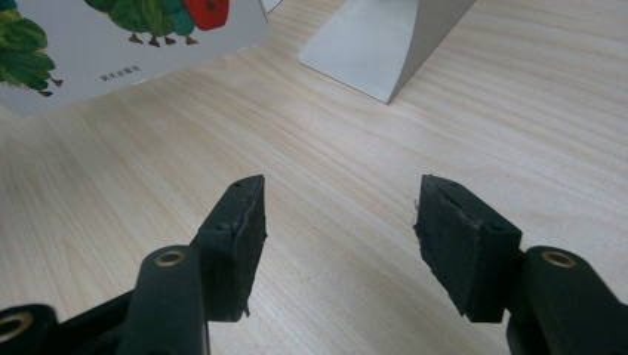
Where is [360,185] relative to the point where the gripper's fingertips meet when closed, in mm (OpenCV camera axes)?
(18, -2, 68)

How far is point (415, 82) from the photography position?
7.79 inches

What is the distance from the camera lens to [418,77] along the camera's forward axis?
199mm

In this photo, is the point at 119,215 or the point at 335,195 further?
the point at 119,215

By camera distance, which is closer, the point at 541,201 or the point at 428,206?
the point at 428,206

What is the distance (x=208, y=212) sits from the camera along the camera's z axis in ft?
0.66

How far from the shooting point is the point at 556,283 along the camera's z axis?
0.06m

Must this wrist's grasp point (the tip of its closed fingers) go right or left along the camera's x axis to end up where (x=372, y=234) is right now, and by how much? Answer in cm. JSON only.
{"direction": "right", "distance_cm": 2.2}

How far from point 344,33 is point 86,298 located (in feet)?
0.81

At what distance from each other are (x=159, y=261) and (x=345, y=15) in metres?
0.23

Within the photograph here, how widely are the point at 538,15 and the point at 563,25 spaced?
15 mm

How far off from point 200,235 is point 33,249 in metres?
0.24

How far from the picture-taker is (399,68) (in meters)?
0.20

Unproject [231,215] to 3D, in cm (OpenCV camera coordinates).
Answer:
(-2.0, 0.9, 7.9)

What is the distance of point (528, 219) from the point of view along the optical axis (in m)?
0.15

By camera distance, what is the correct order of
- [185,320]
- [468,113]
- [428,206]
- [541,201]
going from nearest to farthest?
[185,320] → [428,206] → [541,201] → [468,113]

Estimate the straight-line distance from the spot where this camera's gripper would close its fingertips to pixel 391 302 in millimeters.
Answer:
71

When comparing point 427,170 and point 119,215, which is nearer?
point 427,170

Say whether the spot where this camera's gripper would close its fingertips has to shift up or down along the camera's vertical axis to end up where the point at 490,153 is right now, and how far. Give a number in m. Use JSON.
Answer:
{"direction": "up", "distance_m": 0.019}

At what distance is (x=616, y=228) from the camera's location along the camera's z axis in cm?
13.8

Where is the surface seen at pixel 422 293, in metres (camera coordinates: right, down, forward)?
(0.051, 0.054, 0.149)

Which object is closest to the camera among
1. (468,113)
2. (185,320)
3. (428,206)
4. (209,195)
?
(185,320)

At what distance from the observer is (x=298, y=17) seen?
254mm

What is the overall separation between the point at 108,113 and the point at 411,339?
11.13 inches

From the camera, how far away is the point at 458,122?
0.18 m

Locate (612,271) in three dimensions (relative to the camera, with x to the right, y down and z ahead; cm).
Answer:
(12.4, 3.9, 13.3)

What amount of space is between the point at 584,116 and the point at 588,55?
0.04 metres
